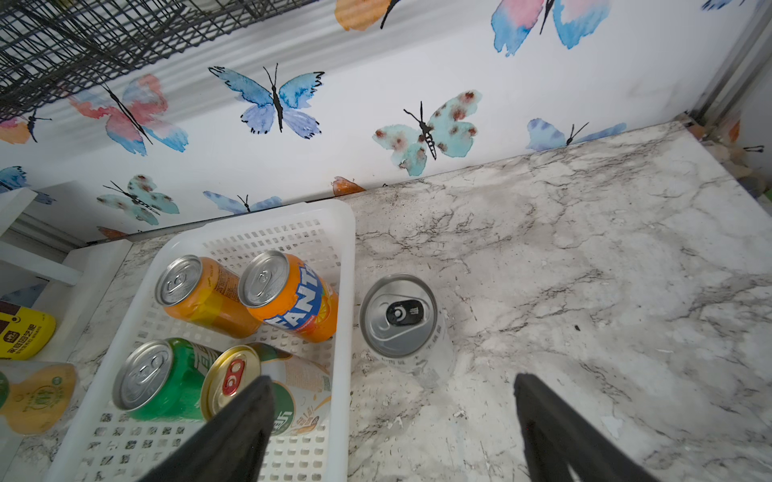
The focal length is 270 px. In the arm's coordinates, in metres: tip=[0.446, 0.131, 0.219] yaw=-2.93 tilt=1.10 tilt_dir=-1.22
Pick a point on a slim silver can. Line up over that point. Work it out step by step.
Slim silver can: at (399, 317)
Going straight down, the gripper lands at: (443, 428)
Error right in the picture ≈ -0.010 m
Error up in the picture ≈ 0.050 m
Picture right, in the arm's axes = (cos(yaw), sin(yaw)) = (cos(-2.93), sin(-2.93)) = (-0.978, -0.210)
Picture up, in the arm's axes = (-sin(yaw), cos(yaw)) = (0.210, -0.978)
Move = error right × picture right + error up × picture up = -0.010 × (-0.978, -0.210) + 0.050 × (0.210, -0.978) = (0.020, -0.047) m
Target = tip + move = (0.446, 0.131) + (0.020, -0.047) = (0.466, 0.084) m
Distance to move = √(0.020² + (-0.047)²) = 0.051 m
Lined up before moving (within 0.02 m)? 0.051 ≥ 0.02, so no
